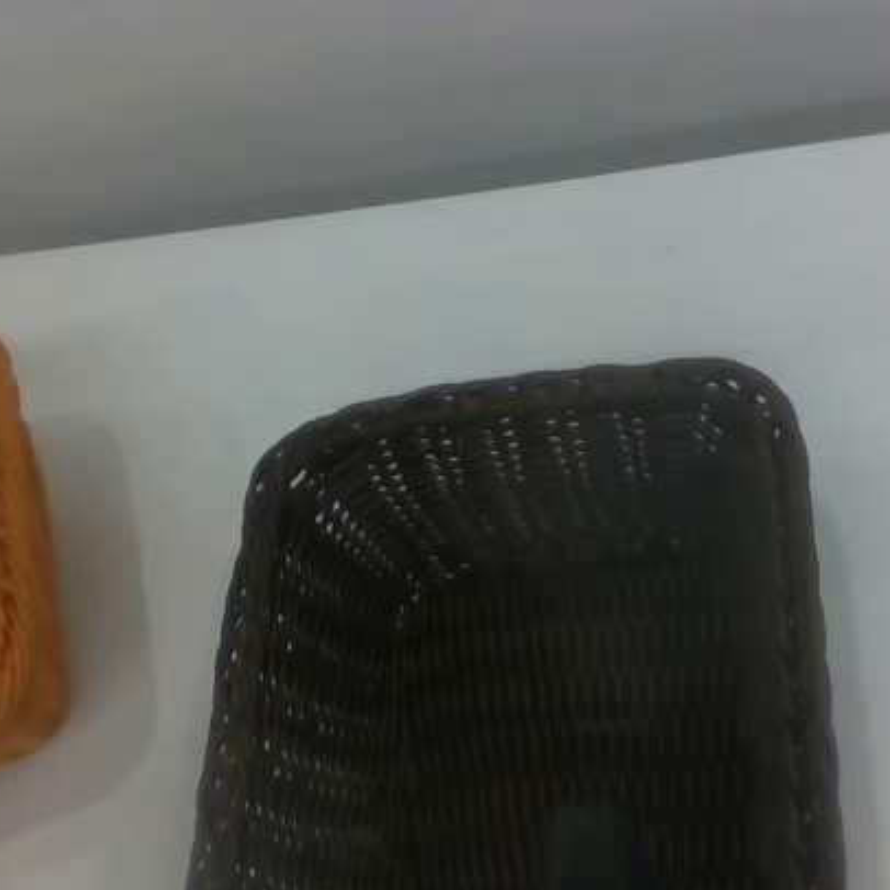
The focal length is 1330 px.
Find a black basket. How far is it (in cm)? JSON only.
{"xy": [522, 601], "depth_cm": 53.9}
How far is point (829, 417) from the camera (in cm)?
55.0
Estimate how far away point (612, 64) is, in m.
0.665
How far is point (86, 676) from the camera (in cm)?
59.4
